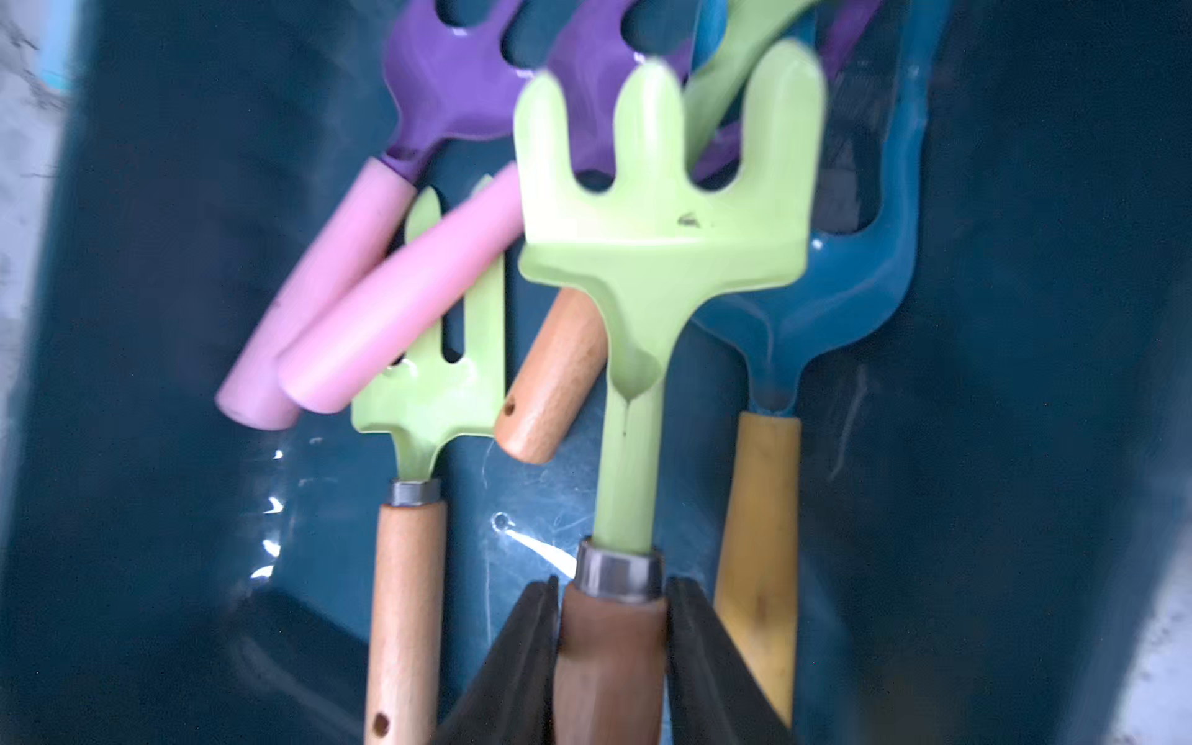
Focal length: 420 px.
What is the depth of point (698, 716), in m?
0.064
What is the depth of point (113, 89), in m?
0.110
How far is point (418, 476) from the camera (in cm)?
15.2
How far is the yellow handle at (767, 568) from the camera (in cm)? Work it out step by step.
Physical span ≈ 2.0 cm
Edge pixels: (719, 567), (796, 570)
Apparent span = sqrt((796 - 719)^2 + (570 - 567)^2) = 77 px
Depth = focal length * physical span / apparent span = 420 * 2.0 / 77 = 10.9 cm
